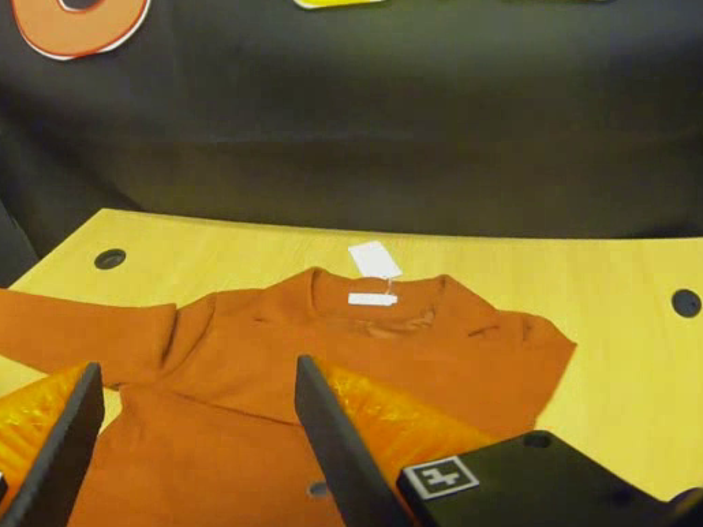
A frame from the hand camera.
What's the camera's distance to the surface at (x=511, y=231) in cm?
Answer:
65.1
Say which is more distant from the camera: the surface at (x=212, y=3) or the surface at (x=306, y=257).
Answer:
surface at (x=306, y=257)
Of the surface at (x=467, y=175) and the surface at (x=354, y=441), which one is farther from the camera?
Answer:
surface at (x=467, y=175)
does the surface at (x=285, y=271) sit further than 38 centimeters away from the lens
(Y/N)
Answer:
Y
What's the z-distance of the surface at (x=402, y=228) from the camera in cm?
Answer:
67.6
